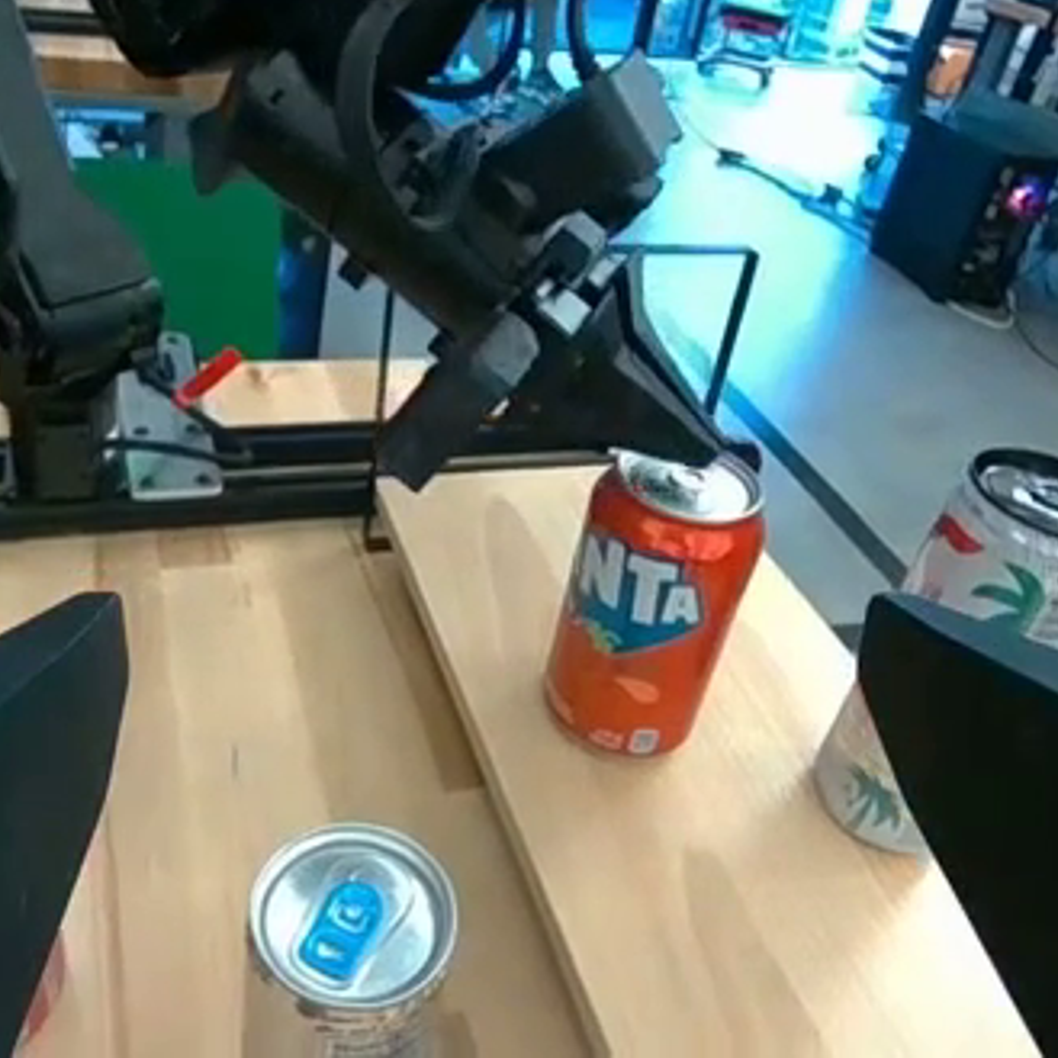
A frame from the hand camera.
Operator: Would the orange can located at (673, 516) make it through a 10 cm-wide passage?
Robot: yes
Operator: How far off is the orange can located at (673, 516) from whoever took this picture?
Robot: approx. 37.2 cm
